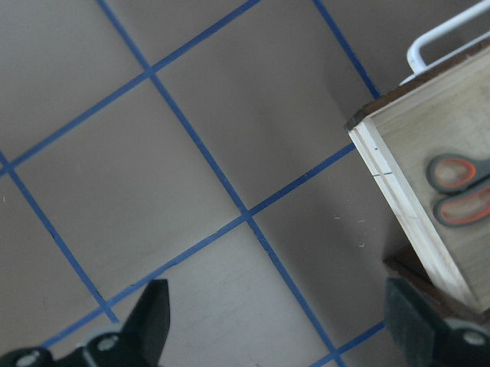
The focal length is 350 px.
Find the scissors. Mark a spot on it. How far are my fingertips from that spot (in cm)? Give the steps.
Where the fingertips would meet: pixel (274, 311), depth ≈ 16.0 cm
Scissors: pixel (460, 176), depth ≈ 37.2 cm
Ahead = object depth - fingertip depth = 37.2 - 16.0 = 21.2 cm
Right of the fingertips ≈ 21.1 cm
Down from the fingertips ≈ -6.5 cm
Straight-line distance = √(ahead² + right² + down²) = √(21.2² + 21.1² + (-6.5)²) = 30.6 cm
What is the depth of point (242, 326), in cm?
49.8
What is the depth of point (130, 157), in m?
0.497
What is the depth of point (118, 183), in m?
0.497
